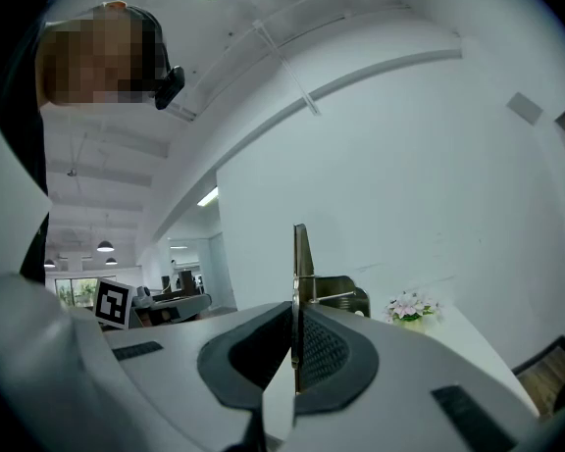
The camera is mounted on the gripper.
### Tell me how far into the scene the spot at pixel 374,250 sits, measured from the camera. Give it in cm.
The camera is 60.7 cm from the spot at pixel 374,250.

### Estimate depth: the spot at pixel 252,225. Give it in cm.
Approximately 105.2 cm.

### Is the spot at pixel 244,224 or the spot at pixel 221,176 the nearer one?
The spot at pixel 244,224 is the nearer one.

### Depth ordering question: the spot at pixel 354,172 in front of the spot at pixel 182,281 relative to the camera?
yep

